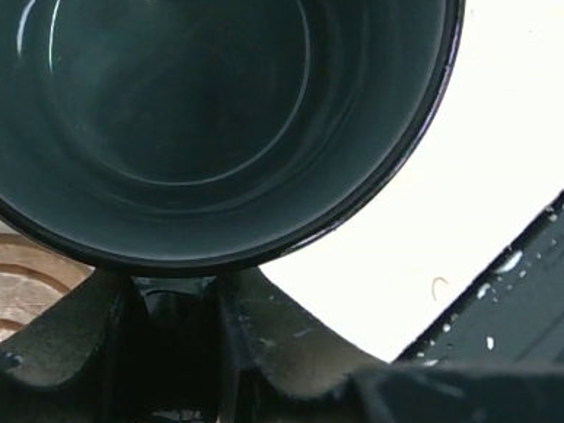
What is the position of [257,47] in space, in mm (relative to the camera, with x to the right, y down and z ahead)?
(-6, -37, 142)

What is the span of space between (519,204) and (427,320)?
67 mm

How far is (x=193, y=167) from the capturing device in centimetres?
14.5

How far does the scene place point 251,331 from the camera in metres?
0.087

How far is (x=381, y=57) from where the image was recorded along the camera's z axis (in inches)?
4.74

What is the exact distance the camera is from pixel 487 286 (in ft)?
1.029

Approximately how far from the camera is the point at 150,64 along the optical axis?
0.139m

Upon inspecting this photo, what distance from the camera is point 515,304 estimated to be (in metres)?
0.319

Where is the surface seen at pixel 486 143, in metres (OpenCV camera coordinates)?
(0.089, -0.031, 0.296)

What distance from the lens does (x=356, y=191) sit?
10.2 centimetres

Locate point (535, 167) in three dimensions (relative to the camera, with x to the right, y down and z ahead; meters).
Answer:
(0.113, -0.021, 0.307)

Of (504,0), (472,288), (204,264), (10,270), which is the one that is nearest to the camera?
(204,264)

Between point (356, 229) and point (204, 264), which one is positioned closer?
point (204, 264)

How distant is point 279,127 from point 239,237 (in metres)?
0.044

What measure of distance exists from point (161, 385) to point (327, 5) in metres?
0.084

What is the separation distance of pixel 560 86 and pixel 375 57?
0.209m

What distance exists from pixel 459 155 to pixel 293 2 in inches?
6.80

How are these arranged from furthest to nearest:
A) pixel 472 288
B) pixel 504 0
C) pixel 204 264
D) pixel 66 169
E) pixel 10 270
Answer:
pixel 472 288
pixel 504 0
pixel 10 270
pixel 66 169
pixel 204 264

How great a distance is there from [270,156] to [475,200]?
18.0 cm

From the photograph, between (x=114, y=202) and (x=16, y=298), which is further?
(x=16, y=298)

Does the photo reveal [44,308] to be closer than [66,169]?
No

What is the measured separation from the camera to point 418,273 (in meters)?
0.302

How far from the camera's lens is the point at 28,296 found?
0.247m
